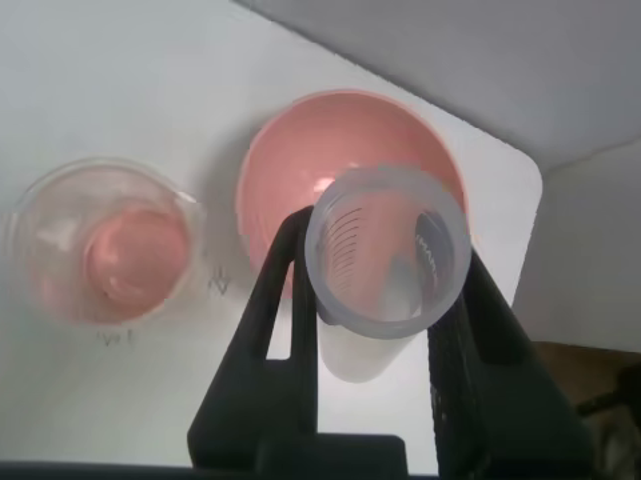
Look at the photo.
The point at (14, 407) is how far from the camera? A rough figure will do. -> 27cm.
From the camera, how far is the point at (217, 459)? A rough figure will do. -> 7cm.
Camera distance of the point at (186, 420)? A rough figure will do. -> 29cm.
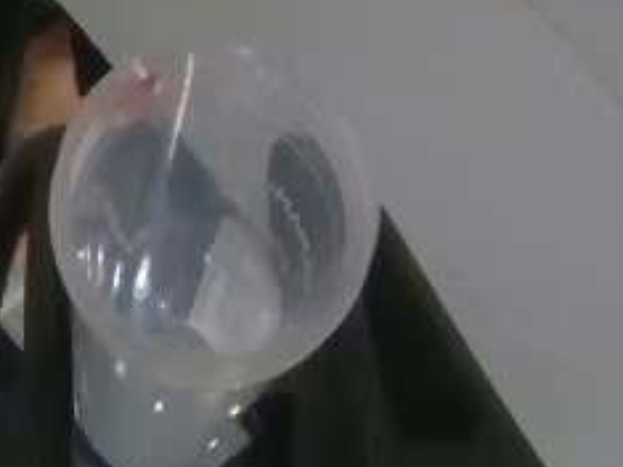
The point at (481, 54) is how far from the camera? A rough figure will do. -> 44cm.
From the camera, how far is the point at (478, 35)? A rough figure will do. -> 43cm.
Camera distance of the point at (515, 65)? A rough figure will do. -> 43cm.
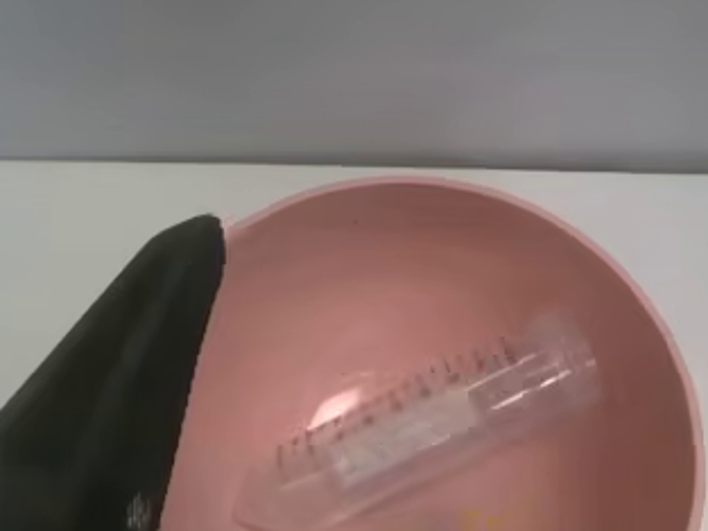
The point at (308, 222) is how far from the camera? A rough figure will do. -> 23cm.
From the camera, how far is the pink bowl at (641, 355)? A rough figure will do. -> 20cm.
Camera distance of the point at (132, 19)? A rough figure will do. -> 26cm.
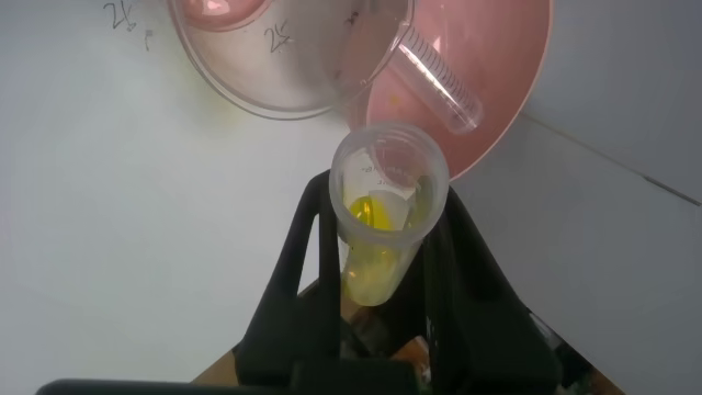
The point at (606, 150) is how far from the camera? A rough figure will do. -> 35cm.
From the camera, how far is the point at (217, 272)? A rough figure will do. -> 30cm.
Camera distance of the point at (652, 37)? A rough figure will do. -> 25cm.
